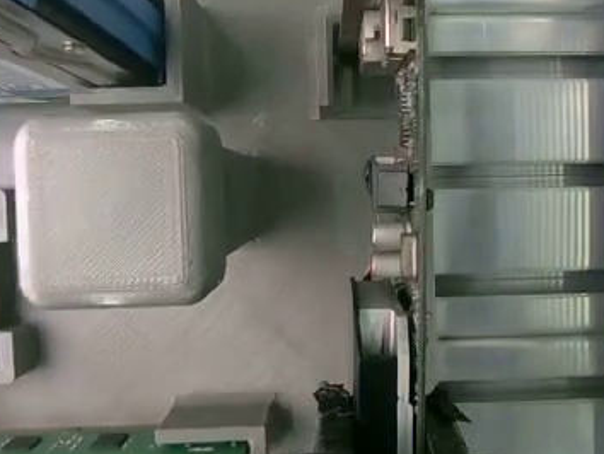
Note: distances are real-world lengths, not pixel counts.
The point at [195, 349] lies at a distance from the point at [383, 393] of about 4.8 in.
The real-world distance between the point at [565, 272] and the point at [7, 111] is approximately 8.1 in.
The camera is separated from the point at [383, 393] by 5.3 in.
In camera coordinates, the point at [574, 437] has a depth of 9.7 in.
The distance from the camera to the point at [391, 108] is 9.0 in.
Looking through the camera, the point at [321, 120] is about 9.4 in away.
